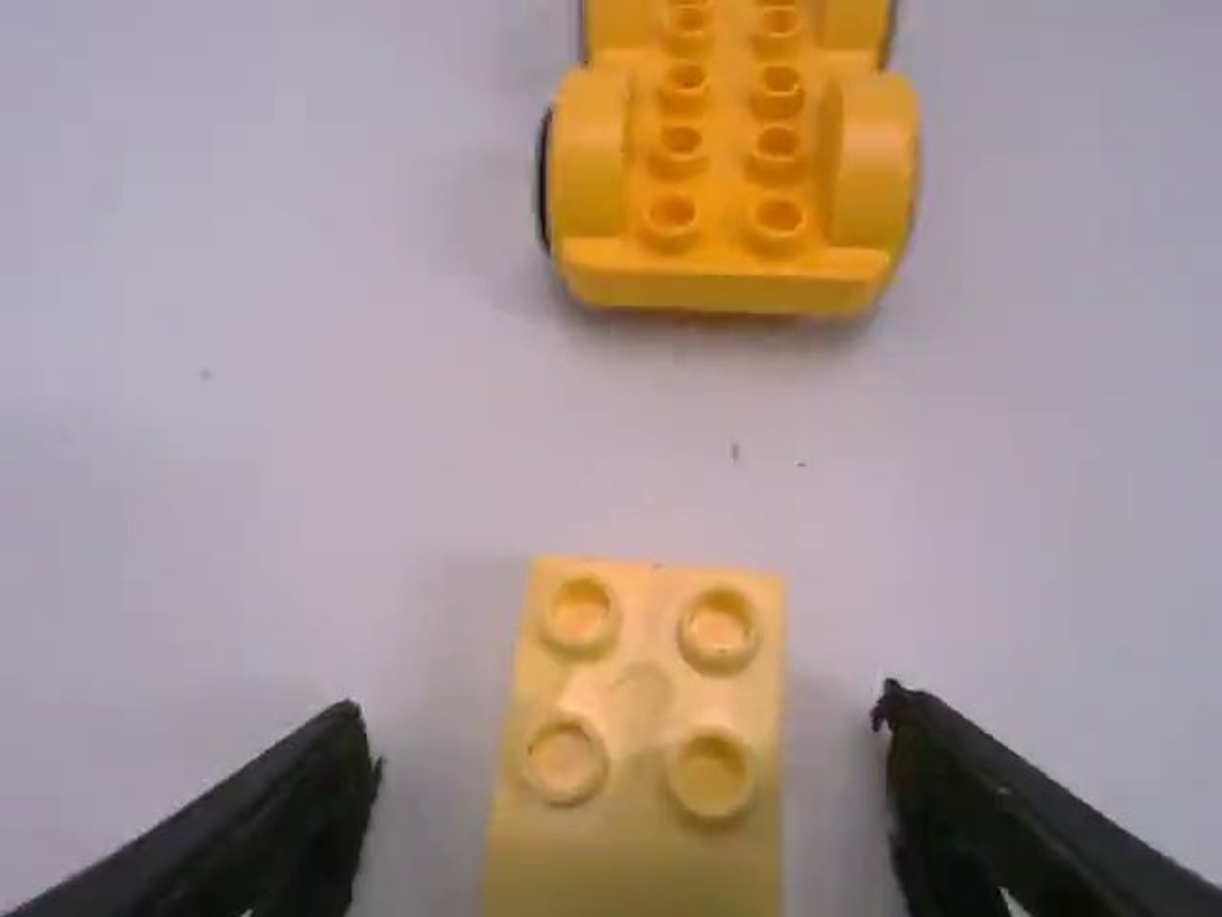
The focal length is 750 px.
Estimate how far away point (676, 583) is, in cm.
9.2
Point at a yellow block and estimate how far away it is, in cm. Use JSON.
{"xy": [638, 774], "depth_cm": 8.2}
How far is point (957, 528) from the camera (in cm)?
11.5
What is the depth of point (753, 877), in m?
0.077
